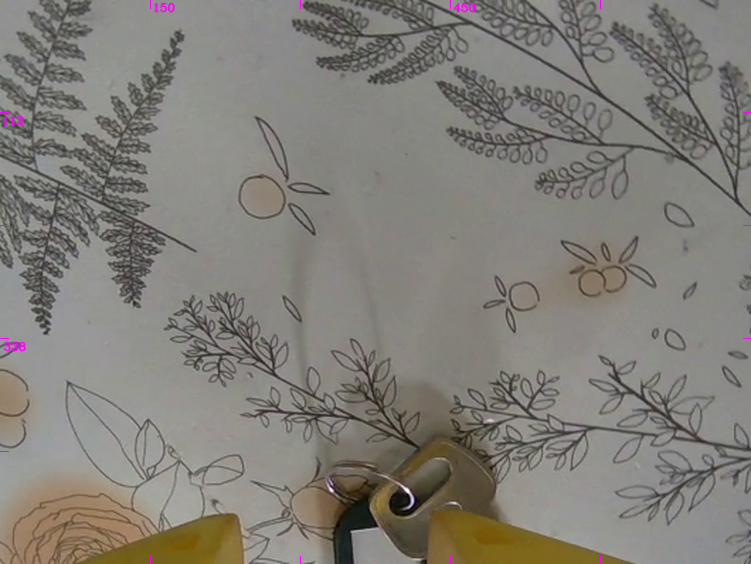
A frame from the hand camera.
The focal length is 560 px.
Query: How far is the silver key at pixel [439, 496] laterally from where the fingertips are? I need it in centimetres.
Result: Right by 2.1 cm
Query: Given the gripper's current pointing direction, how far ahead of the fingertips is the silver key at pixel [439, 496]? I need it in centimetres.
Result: 1.7 cm
